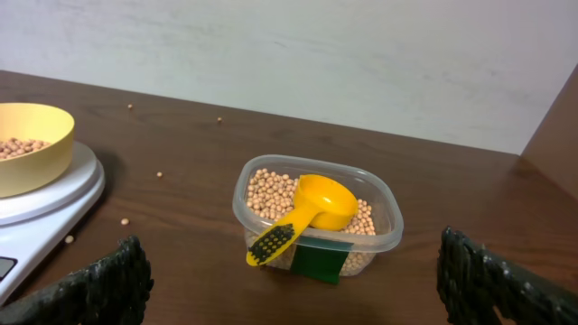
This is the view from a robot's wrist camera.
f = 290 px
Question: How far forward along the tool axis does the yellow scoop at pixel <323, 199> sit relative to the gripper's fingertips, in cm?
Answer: 17.7 cm

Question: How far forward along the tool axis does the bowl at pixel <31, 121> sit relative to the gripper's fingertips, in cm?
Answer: 22.6 cm

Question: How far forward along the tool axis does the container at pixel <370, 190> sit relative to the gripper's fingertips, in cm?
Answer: 21.2 cm

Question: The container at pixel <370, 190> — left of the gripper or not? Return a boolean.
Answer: False

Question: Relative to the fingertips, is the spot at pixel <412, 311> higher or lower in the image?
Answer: Lower

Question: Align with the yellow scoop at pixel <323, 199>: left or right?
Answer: Right

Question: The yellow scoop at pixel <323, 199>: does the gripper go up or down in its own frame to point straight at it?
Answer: Down

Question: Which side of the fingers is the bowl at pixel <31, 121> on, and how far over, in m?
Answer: Left: 0.274 m

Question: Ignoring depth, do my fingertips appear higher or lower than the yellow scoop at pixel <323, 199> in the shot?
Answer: Lower

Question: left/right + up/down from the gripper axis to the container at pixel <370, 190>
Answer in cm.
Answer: Right: 9.3 cm, then down: 9.4 cm

